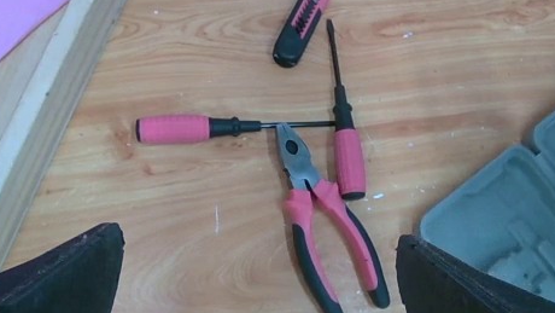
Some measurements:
### If the grey case at (x=513, y=221) must end up exactly halfway across the photo, which way does it travel, right or left?
left

### In a list sorted by increasing x-coordinate, would an object exactly at the image centre come after or before the grey case at (x=513, y=221)?
before

